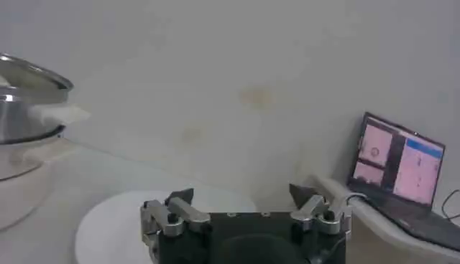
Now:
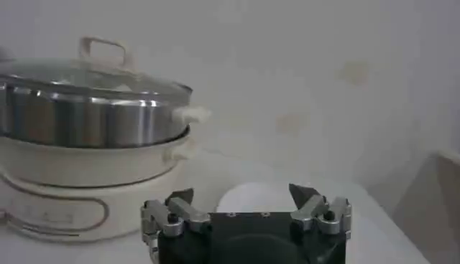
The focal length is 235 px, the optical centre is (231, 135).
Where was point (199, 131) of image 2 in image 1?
[97, 130]
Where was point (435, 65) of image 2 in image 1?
[317, 103]
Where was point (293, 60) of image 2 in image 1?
[203, 75]
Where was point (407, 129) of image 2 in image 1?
[293, 153]
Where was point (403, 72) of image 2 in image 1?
[294, 104]
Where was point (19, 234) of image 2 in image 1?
out of view
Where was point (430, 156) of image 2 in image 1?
[307, 178]
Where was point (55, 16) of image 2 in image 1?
out of view
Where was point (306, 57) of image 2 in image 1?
[216, 74]
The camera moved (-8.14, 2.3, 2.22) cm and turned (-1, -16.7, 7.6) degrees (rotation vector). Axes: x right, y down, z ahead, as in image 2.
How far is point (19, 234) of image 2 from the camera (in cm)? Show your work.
In image 1: out of view, so can't triangulate
Estimated depth ≈ 32.4 cm
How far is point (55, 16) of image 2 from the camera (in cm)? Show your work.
In image 1: out of view, so can't triangulate
Estimated depth ≈ 76.2 cm
